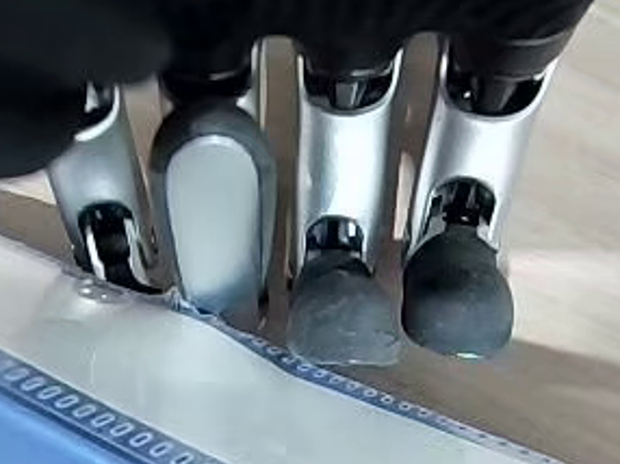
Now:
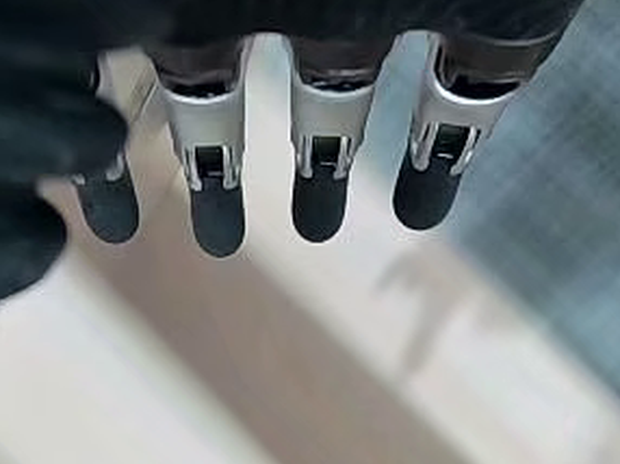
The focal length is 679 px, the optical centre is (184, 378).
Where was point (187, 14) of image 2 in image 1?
on the gripper
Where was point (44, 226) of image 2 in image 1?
on the gripper
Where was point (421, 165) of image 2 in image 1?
on the gripper
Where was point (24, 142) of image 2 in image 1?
on the gripper
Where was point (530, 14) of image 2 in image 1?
on the gripper
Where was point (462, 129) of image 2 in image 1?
on the gripper
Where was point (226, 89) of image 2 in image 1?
on the gripper
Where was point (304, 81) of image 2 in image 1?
on the gripper
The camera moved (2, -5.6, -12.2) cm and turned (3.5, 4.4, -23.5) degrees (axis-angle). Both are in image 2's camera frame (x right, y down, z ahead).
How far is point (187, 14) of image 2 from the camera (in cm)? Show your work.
In image 1: it moves with the camera, so can't triangulate
Depth ≈ 7.4 cm
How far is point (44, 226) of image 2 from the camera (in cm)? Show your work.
In image 1: it moves with the camera, so can't triangulate
Depth ≈ 6.5 cm
